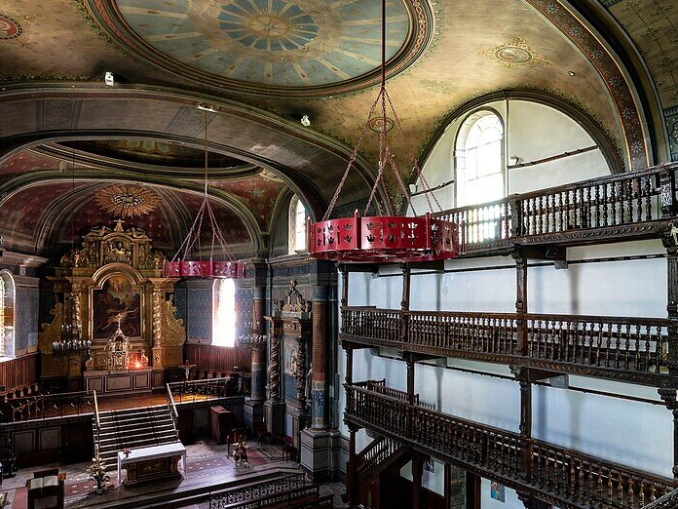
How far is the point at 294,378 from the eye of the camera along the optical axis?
17.1 meters

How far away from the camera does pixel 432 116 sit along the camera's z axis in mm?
11347

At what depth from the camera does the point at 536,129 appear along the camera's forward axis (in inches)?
387

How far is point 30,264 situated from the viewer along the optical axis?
19.1m

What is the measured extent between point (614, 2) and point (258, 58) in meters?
5.41

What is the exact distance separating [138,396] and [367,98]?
1556 centimetres

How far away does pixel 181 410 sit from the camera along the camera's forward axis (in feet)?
61.2

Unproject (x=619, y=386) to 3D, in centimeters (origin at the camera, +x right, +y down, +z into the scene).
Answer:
(474, 223, 819)

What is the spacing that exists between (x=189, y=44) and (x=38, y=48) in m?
2.22

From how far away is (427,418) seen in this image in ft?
33.7

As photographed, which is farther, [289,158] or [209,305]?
[209,305]

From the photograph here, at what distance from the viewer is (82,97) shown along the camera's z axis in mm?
9562

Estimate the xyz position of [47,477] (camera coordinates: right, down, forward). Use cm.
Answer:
(-759, 586, 1364)

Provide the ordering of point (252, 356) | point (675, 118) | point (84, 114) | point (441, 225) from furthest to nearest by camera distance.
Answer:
point (252, 356), point (84, 114), point (675, 118), point (441, 225)

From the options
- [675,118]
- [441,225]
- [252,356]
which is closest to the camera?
[441,225]

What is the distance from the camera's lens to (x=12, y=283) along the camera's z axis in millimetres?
18263

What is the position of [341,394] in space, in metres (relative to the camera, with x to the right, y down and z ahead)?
(0.10, 4.13, 14.85)

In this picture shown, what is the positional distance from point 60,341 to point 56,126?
467 inches

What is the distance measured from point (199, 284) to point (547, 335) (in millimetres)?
16913

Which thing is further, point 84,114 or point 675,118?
point 84,114

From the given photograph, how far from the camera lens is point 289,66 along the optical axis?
365 inches

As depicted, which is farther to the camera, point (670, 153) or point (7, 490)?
point (7, 490)

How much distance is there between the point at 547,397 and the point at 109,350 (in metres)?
17.2
